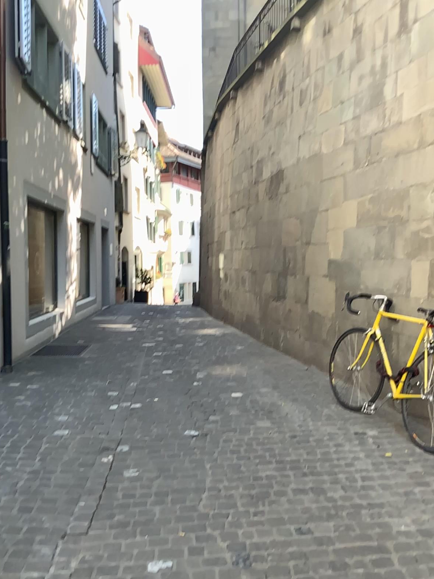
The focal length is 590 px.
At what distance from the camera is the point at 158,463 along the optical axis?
12.2 ft

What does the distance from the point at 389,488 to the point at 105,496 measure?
5.09 ft

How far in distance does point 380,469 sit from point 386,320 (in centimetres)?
147

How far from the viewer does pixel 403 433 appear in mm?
4103

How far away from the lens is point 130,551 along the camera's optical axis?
104 inches

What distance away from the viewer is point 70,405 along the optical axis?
5.02m

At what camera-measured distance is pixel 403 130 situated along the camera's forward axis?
4.72 m

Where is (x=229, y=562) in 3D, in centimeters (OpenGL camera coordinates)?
(5, -116, -250)

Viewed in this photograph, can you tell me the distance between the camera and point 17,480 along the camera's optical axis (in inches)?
135

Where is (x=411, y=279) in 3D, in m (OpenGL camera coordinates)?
(1.50, 0.08, -4.50)

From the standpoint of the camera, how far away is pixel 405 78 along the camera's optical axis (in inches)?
186

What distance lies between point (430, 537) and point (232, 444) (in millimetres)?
1624

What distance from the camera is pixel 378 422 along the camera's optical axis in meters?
4.36

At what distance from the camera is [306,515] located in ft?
9.56

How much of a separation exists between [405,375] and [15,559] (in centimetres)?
282

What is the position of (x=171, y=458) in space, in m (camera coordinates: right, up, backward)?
(-0.29, -1.09, -3.81)
